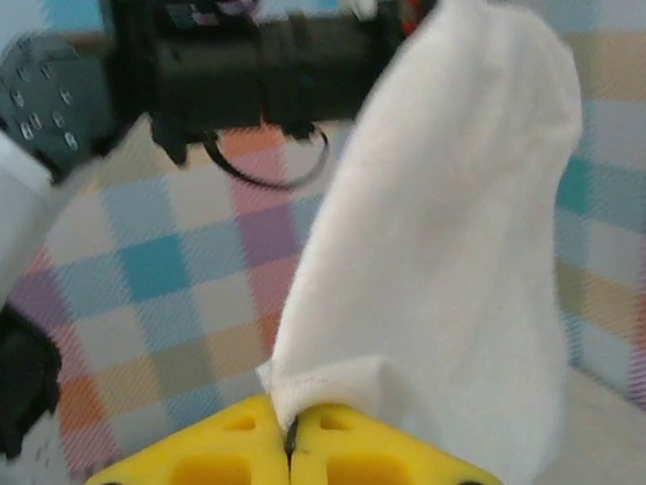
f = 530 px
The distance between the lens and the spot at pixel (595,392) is 82.9cm.
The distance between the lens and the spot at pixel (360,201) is 9.7cm.
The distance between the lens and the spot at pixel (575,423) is 77.7cm.
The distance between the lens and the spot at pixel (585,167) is 78.2cm.
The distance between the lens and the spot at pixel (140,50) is 24.5cm.
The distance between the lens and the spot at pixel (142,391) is 79.2cm.
